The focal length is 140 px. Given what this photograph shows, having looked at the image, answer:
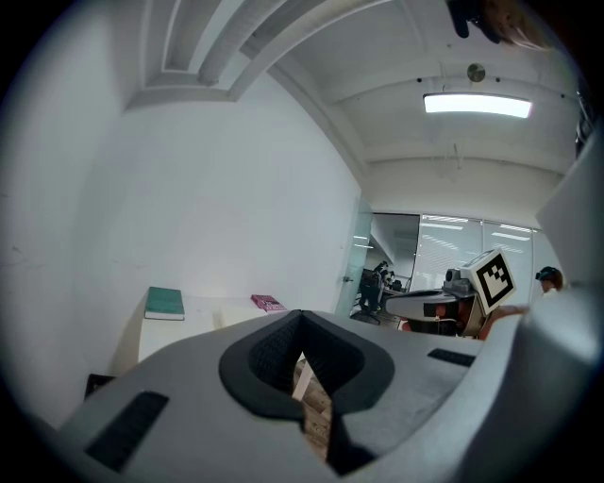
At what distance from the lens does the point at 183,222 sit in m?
0.626

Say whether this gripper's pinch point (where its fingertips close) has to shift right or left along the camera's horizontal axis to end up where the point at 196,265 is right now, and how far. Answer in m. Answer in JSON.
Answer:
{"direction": "left", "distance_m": 0.613}

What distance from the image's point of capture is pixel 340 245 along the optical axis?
1.924 metres

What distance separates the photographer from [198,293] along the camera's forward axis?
0.716 m

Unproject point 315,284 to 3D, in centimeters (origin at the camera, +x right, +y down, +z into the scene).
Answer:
(15.0, 49.2, 158.7)

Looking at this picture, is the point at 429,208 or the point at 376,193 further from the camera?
the point at 376,193

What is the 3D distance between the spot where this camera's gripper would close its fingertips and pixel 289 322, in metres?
0.025

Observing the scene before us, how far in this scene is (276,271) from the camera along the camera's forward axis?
45.41 inches

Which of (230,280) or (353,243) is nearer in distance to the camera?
(230,280)

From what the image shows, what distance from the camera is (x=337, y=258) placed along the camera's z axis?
1897 millimetres

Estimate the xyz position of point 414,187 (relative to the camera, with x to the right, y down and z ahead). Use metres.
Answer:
(2.239, -1.087, 2.315)

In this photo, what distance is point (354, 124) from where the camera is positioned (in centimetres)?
209.2

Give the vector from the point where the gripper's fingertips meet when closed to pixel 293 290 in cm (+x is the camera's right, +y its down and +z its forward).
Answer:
(-9.8, 41.0, 120.5)

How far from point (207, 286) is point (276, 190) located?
2.719ft

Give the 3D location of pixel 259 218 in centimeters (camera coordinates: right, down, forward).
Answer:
(-30.6, -16.4, 97.4)

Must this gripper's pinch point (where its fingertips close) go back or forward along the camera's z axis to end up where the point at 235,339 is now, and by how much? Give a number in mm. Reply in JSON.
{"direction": "back", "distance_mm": 47}

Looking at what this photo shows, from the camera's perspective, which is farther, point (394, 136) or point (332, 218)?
point (394, 136)

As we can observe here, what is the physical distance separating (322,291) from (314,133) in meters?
1.821

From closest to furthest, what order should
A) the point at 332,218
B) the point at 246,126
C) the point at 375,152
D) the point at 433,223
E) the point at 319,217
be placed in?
the point at 246,126 < the point at 319,217 < the point at 332,218 < the point at 433,223 < the point at 375,152

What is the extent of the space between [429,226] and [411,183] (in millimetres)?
978

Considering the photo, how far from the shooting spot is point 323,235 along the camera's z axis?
1584mm

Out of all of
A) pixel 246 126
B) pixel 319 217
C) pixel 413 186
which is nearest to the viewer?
pixel 246 126

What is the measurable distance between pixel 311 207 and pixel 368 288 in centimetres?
254.1

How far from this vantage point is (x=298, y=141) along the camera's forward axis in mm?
1137

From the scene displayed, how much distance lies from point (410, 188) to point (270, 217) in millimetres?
2894

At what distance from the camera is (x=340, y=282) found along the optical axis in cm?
205.3

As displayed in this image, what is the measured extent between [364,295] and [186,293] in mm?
3344
